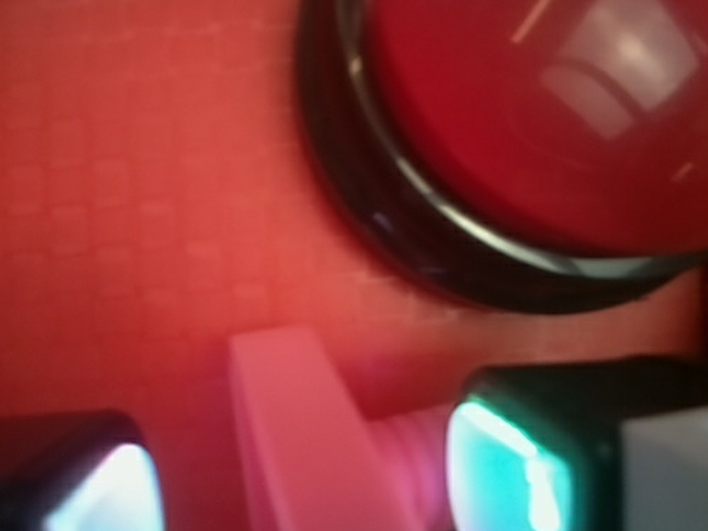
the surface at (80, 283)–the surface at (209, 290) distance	0.9 inches
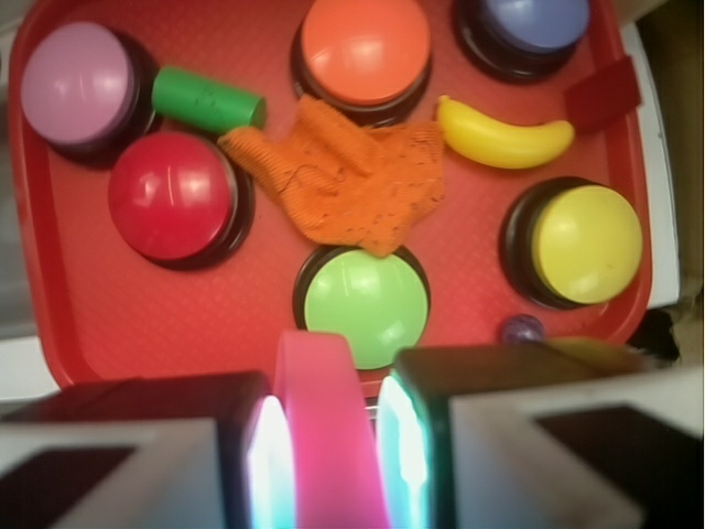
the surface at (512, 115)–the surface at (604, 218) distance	3.4 inches
